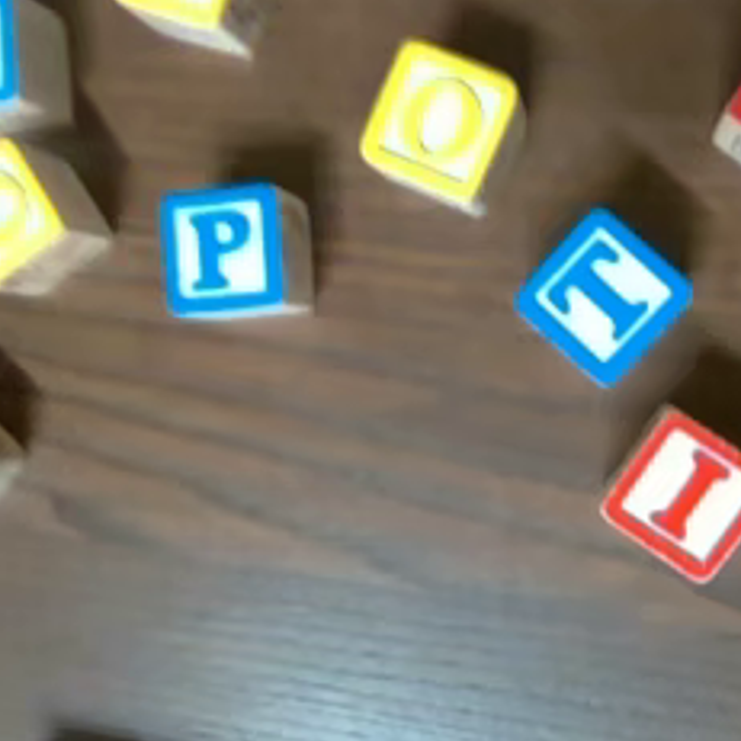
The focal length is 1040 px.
**Question:** How much is the width of the yellow-faced cube at [444, 126]? Tell me briefly.
**Answer:** Close to 0.03 metres.

**Question:** What's the depth of the red-lettered cube at [694, 492] in this frame? Tell me briefly.
**Answer:** Around 0.23 metres.

